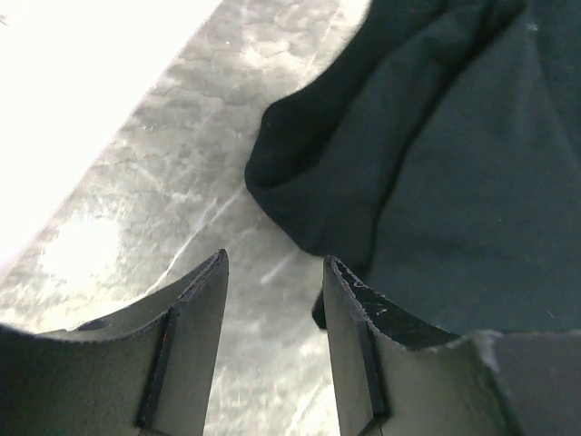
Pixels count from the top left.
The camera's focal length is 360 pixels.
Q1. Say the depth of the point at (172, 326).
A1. Depth: 8.2 cm.

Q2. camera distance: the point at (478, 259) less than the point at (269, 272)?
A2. nope

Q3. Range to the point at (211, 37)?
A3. That's 14.7 cm.

